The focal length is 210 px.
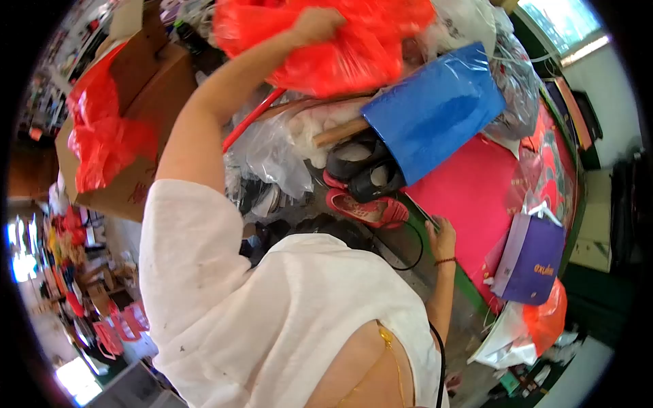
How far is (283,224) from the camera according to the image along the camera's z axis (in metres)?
1.089

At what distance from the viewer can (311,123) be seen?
45.7 cm

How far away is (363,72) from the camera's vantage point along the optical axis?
343 mm

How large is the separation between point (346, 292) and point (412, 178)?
397mm

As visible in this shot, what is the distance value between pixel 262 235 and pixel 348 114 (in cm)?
74.4

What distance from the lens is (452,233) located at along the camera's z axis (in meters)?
0.422

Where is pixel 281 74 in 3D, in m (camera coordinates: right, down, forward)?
(-0.093, -0.254, 0.354)

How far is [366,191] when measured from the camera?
0.517 metres

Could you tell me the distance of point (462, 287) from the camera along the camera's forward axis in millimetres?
599

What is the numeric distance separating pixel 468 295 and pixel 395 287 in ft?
2.009

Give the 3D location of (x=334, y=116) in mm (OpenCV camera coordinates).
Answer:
(14, -202, 468)

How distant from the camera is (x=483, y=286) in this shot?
2.059 feet

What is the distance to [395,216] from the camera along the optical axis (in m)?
0.544

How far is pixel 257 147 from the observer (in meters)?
0.503

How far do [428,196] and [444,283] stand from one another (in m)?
0.325

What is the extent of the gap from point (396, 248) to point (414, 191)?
192 millimetres

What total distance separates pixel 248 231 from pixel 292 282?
3.301ft

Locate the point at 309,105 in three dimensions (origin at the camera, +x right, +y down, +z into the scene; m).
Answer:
(-0.047, -0.240, 0.481)
